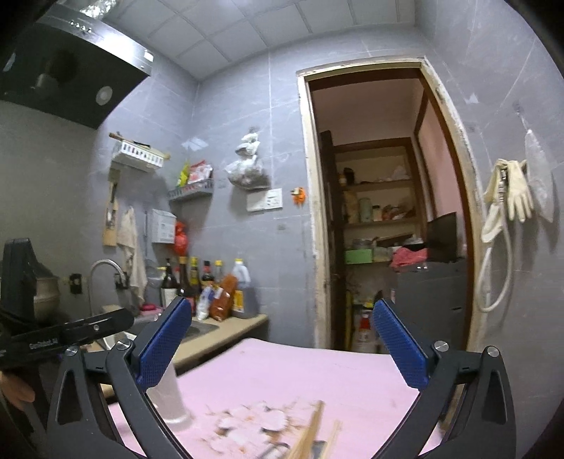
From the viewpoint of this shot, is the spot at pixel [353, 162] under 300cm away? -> Yes.
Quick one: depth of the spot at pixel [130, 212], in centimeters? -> 82.7cm.
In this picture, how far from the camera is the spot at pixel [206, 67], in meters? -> 1.148m.
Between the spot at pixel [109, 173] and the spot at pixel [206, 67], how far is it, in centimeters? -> 104.7cm.
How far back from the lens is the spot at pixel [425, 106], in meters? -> 1.159m.
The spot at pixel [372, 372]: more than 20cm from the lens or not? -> Yes.
